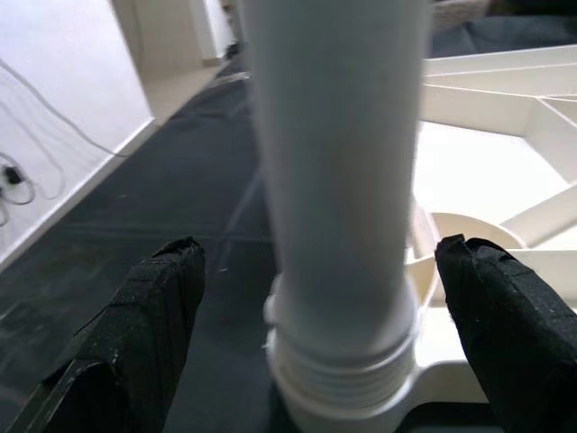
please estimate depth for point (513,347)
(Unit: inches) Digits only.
2.7
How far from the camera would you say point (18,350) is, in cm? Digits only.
18.5
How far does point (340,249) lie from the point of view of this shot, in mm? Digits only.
88
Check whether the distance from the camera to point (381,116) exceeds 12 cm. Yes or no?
No.
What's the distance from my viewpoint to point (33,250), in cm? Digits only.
25.2
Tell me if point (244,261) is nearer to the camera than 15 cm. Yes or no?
No.
